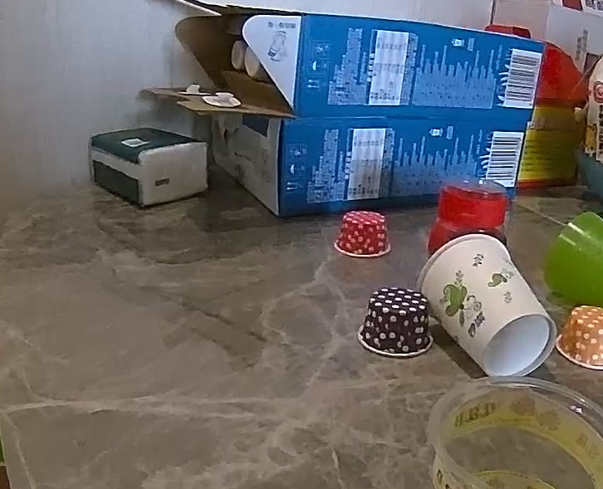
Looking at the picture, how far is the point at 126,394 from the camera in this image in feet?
1.160

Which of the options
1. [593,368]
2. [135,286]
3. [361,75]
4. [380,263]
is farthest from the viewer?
[361,75]

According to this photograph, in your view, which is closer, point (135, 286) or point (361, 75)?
point (135, 286)

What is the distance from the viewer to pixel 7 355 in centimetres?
39.5

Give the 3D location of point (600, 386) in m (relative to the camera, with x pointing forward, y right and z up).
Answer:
(0.359, 0.192, -0.088)

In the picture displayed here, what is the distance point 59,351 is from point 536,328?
31.3 centimetres

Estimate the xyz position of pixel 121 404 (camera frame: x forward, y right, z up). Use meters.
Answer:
(0.343, -0.107, -0.088)

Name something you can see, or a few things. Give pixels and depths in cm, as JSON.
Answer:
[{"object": "marble table", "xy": [170, 385], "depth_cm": 36.0}]

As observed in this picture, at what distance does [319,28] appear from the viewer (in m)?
0.562

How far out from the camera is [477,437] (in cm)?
23.4

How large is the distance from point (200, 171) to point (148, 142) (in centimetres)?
7.2

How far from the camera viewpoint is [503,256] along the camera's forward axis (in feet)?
1.280

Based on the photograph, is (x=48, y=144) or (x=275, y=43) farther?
(x=48, y=144)

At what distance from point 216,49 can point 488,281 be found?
0.545 m

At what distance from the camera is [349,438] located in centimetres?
31.4

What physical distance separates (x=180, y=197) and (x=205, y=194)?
34 millimetres

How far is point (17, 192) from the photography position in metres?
0.741

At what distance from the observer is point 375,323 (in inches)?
15.64
